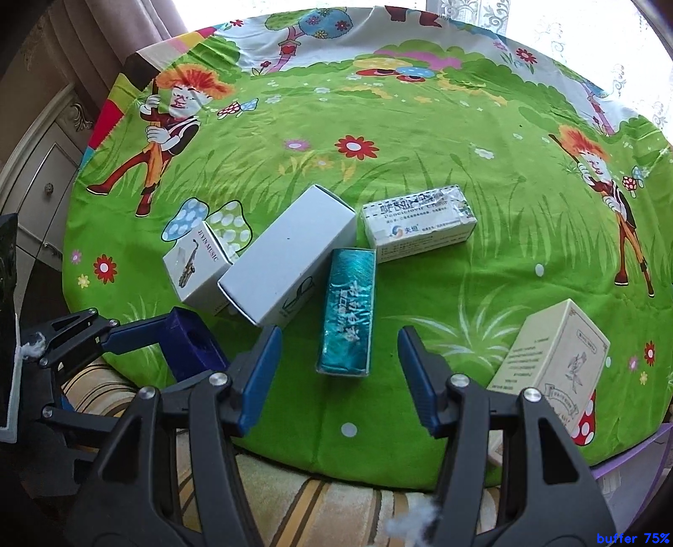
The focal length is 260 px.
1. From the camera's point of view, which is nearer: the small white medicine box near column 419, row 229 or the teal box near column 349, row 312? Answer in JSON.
{"result": "teal box"}
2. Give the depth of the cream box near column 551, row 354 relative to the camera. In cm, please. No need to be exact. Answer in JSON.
{"result_cm": 9}
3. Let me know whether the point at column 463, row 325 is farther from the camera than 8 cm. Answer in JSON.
{"result": true}
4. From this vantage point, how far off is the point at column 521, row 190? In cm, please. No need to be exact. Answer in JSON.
{"result_cm": 19}
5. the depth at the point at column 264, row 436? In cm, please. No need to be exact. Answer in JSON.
{"result_cm": 13}
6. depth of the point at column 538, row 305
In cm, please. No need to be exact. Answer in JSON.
{"result_cm": 15}
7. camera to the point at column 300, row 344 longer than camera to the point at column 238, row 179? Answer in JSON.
{"result": false}
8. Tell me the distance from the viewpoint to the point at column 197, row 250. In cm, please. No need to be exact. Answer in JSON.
{"result_cm": 14}
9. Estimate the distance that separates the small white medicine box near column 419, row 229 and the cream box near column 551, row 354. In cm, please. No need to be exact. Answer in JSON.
{"result_cm": 11}
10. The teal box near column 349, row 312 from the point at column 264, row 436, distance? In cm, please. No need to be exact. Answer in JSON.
{"result_cm": 10}
